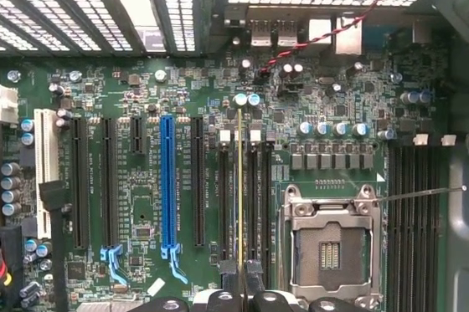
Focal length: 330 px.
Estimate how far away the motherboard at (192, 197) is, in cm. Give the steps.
True span ~ 28.3 cm
Opposite edges: (4, 205), (407, 189)
Span in pixels = sqrt((407 - 4)**2 + (205 - 189)**2) = 403 px
Depth = focal length * true span / span in pixels = 330 * 28.3 / 403 = 23.2 cm
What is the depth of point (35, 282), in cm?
23.1
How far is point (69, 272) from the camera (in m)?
0.23
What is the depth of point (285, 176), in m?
0.24
